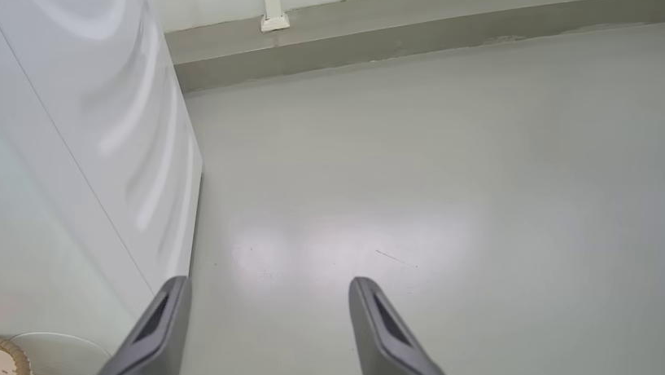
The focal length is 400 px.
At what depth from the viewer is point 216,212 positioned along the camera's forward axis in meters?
0.642

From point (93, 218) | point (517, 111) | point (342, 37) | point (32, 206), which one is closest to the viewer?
point (32, 206)

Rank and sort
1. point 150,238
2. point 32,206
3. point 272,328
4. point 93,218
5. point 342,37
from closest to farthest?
point 32,206 < point 93,218 < point 150,238 < point 272,328 < point 342,37

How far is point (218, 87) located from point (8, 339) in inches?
29.77

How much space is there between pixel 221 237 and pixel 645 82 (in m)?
0.815

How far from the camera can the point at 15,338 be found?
32.2 centimetres

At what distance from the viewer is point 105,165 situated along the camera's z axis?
0.319 meters

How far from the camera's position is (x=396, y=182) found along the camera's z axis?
675 mm

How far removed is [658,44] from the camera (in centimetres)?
94.4

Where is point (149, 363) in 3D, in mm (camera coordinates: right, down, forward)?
(-32, 31, 63)

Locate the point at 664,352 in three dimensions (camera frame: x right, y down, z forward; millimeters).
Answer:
(339, 170, 452)

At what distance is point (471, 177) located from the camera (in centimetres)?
67.4

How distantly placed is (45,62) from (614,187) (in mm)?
714

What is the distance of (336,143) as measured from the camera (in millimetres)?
767

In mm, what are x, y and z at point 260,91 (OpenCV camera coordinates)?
(-172, -224, 944)

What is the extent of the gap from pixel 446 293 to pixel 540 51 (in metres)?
0.690

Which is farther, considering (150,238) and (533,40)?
(533,40)

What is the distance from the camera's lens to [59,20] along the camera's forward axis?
27.6 centimetres

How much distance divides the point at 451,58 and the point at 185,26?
65.6 cm

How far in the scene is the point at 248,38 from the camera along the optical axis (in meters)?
0.968

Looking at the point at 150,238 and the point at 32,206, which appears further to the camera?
the point at 150,238

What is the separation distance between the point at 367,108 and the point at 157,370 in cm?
81.5

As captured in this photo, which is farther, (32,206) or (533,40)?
(533,40)
